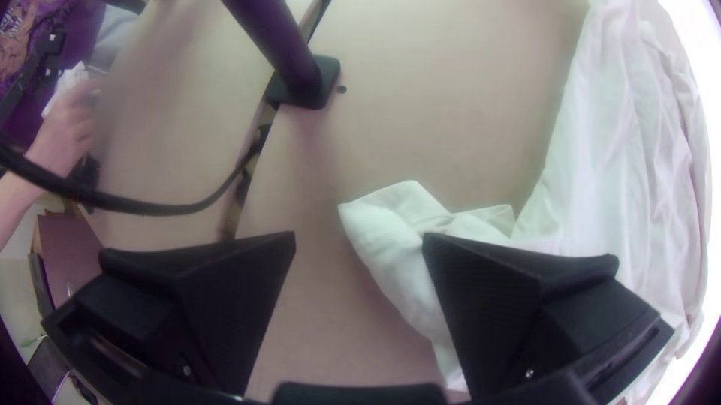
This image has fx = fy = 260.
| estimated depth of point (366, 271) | 16.4 cm |
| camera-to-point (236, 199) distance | 18.5 cm |
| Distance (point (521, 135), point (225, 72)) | 26.3 cm |
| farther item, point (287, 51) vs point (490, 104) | Point (490, 104) |
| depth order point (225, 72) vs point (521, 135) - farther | Point (225, 72) |
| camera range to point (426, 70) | 18.4 cm |
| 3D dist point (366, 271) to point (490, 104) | 15.2 cm |
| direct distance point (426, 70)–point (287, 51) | 10.6 cm |
